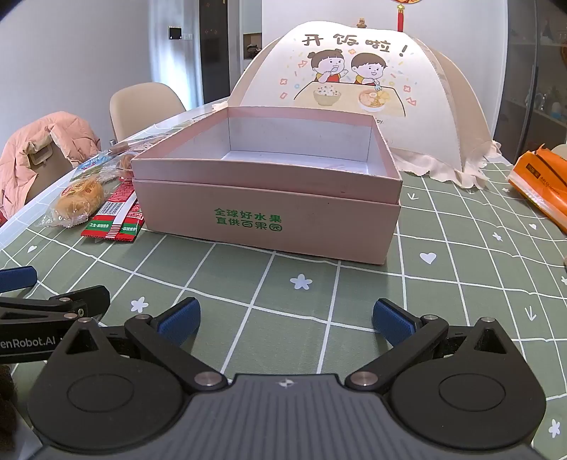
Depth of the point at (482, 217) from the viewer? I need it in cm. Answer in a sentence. The point at (482, 217) has a depth from the camera of 23.7 centimeters.
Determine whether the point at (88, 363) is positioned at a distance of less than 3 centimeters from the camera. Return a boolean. false
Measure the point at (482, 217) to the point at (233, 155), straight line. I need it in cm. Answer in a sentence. The segment joining the point at (482, 217) and the point at (233, 155) has a length of 32.4 centimeters.
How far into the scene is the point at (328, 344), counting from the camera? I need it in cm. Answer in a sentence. The image puts the point at (328, 344) at a depth of 13.6 centimeters.
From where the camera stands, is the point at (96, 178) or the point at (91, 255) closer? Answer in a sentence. Of the two, the point at (96, 178) and the point at (91, 255), the one nearest the camera is the point at (91, 255).
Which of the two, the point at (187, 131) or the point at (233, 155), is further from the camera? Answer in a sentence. Looking at the point at (187, 131) and the point at (233, 155), the one further back is the point at (233, 155).
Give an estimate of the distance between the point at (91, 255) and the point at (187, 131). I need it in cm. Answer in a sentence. As the crow flies, the point at (91, 255) to the point at (187, 131) is 15.7 centimeters.
